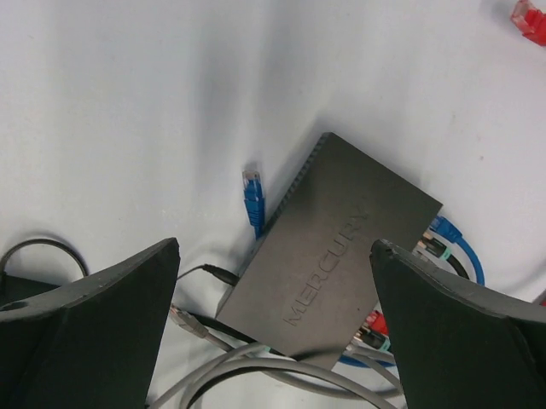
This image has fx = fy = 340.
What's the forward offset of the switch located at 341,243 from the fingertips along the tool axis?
~4.9 cm.
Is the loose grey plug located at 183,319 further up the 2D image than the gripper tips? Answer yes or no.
No.
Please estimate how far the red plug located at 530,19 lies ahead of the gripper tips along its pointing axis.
~14.6 cm.
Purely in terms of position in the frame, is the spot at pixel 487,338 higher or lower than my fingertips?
Lower.
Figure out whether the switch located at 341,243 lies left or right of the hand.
Right.
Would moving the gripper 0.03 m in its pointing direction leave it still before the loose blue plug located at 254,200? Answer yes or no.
Yes.
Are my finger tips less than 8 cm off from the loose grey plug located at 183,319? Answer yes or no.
No.
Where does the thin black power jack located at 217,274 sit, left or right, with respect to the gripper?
Left.
